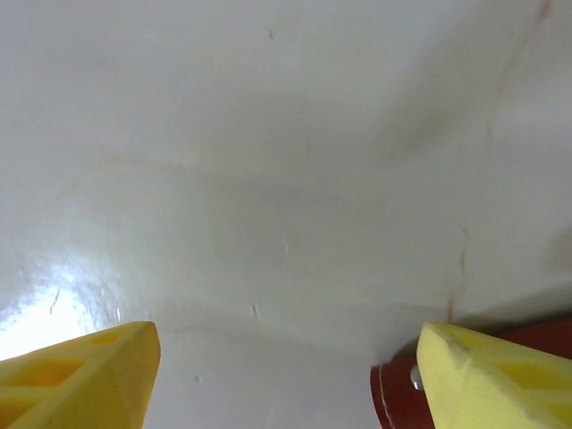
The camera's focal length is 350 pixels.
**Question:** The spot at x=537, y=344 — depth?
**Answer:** 0.090 metres

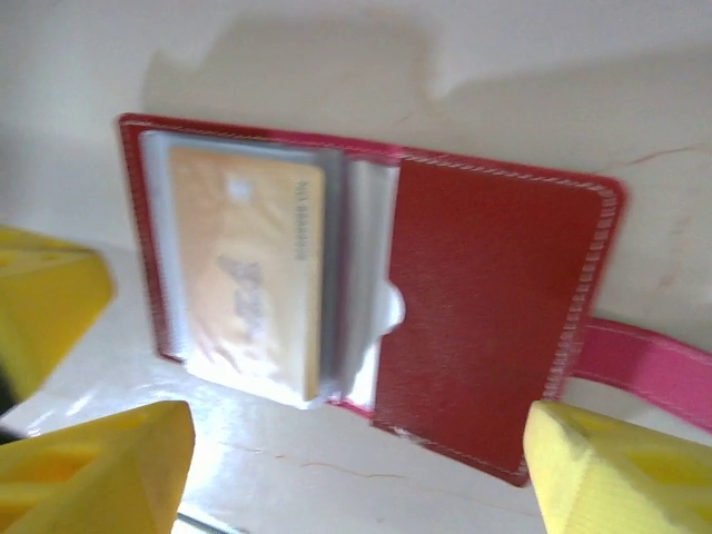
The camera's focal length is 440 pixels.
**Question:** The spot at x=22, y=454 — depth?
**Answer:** 0.068 metres

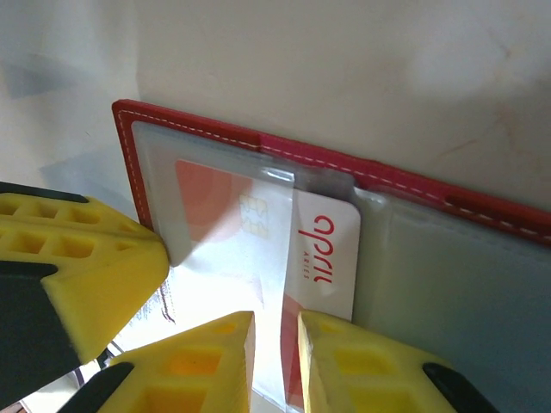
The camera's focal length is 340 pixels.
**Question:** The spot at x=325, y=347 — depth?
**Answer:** 0.070 metres

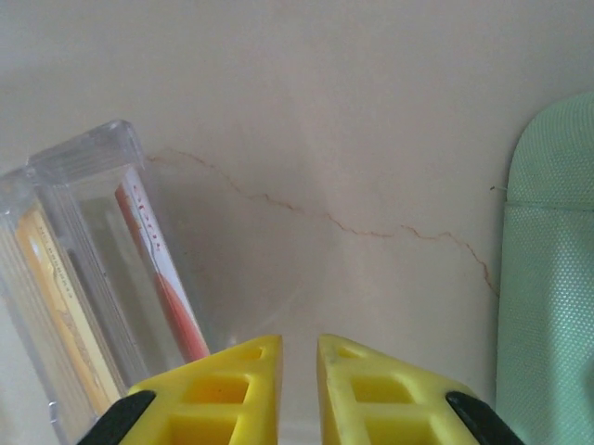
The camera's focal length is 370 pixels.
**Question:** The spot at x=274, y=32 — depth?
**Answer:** 0.154 metres

